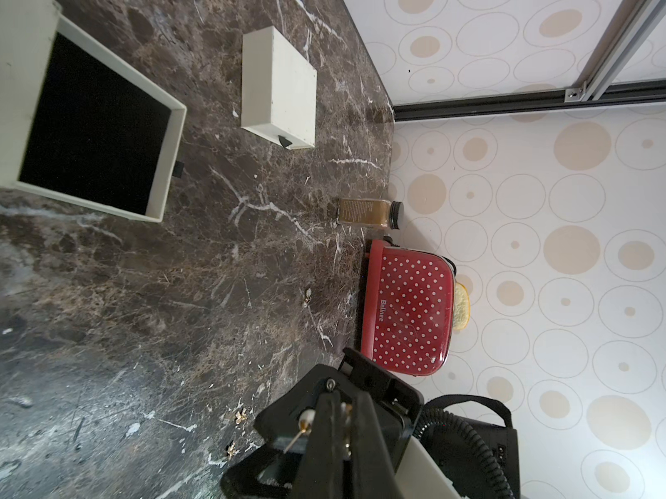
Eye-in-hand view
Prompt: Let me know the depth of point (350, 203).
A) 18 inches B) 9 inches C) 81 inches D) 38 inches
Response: A

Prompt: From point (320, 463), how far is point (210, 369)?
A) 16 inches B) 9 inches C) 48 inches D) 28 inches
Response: B

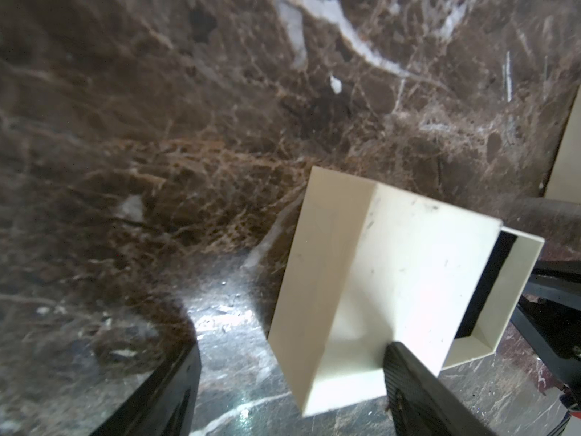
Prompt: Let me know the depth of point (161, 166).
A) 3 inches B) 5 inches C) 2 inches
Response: A

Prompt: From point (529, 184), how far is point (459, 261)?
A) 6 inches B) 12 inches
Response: A

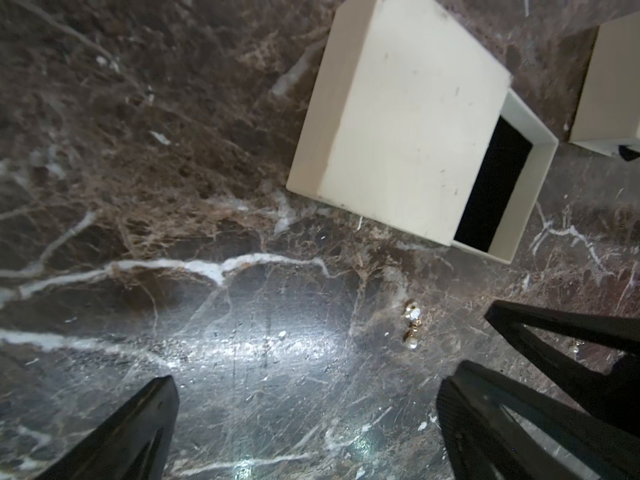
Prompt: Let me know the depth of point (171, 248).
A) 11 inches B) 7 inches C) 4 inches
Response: C

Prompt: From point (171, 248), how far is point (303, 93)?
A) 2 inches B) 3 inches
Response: B

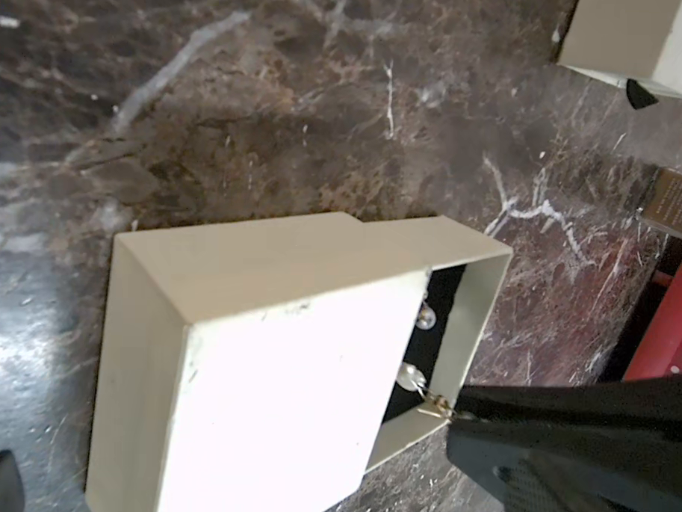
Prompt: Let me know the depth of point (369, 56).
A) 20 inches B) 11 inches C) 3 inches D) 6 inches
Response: D

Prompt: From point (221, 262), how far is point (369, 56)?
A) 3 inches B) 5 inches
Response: A

